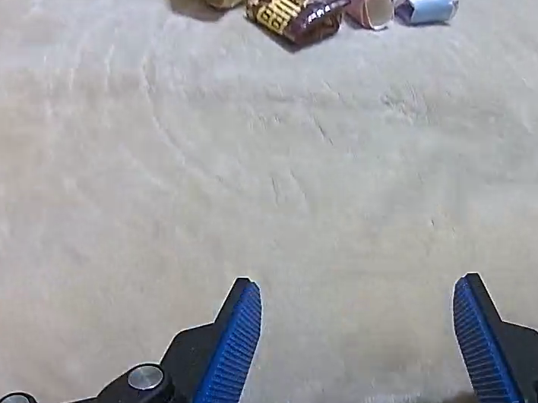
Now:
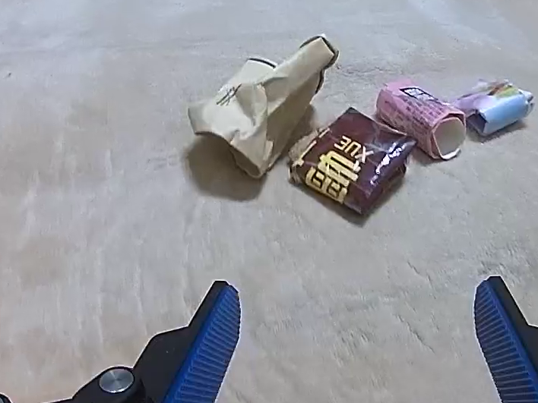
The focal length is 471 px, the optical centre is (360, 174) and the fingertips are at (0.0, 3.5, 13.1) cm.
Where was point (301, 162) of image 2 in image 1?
[256, 2]
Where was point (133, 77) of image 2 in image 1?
out of view
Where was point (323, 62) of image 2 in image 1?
out of view
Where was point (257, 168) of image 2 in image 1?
out of view
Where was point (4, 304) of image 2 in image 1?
out of view
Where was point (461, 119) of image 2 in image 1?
out of view
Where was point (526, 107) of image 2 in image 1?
[450, 8]
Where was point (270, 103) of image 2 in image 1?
out of view
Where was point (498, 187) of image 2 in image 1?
[413, 53]
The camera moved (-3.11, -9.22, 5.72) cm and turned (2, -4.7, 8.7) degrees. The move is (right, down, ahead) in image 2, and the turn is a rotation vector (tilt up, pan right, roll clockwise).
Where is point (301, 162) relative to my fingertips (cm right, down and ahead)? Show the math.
Same point in image 1: (256, 2)
Lens distortion: too large to triangulate
Depth ≈ 26.0 cm
Right of the camera = (x - centre x) × depth / focal length = (301 - 360) × 26.0 / 471 = -3.3 cm
Down from the camera = (y - centre y) × depth / focal length = (162 - 174) × 26.0 / 471 = -0.7 cm
Offset = (right, down, depth) - fingertips = (-3.3, -0.7, 26.0) - (0.0, 3.5, 13.1) = (-3.3, -4.2, 12.9) cm
Between the fingers? no
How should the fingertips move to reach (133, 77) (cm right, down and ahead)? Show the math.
Same point in image 1: out of view, so can't triangulate
Depth ≈ 28.9 cm
Right of the camera ≈ -15.5 cm
Down from the camera ≈ -6.6 cm
Offset = (right, down, depth) - fingertips = (-15.5, -6.6, 28.9) - (0.0, 3.5, 13.1) = (-15.5, -10.1, 15.8) cm
Between the fingers? no
